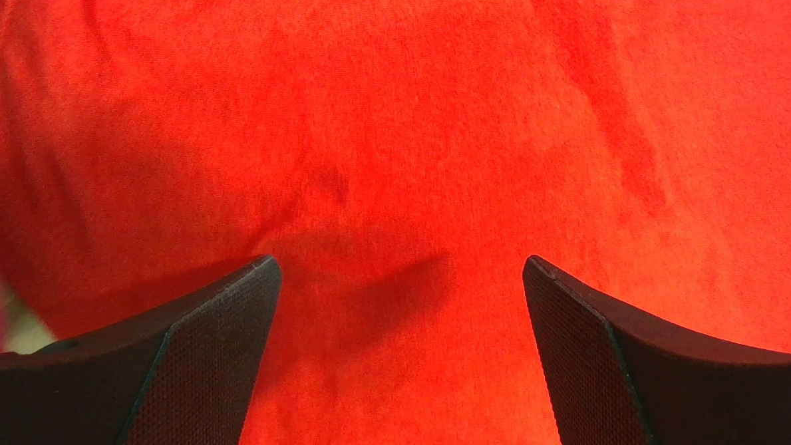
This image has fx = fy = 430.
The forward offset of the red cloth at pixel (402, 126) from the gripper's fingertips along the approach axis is fifty-three millimetres.
